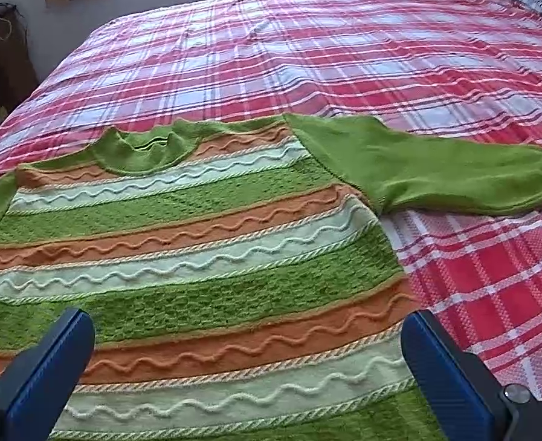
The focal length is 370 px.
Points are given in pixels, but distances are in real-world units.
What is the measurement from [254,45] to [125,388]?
2.140ft

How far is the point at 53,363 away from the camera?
86 millimetres

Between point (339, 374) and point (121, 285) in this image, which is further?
point (121, 285)

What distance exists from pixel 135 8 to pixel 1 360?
216.2 centimetres

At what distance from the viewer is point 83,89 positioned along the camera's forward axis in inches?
23.98

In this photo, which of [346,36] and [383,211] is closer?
[383,211]

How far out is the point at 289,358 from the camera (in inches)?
8.87

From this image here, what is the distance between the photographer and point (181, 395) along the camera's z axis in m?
0.210

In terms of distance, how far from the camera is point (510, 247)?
26.6cm

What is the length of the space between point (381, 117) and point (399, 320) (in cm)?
28.2

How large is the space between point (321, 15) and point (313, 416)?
34.95 inches

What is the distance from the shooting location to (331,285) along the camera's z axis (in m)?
0.259

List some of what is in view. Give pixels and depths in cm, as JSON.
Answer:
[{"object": "bed", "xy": [364, 42], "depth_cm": 64.2}, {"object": "knitted sweater", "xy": [194, 272], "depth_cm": 28.1}]

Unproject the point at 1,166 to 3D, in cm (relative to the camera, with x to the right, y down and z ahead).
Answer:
(-38.6, -7.4, 42.8)

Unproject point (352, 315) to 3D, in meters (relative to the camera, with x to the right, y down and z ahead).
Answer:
(0.055, 0.064, 0.241)

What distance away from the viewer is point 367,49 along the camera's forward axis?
0.608 metres

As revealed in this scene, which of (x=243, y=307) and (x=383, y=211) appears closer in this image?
(x=243, y=307)

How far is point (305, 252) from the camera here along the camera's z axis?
0.939ft
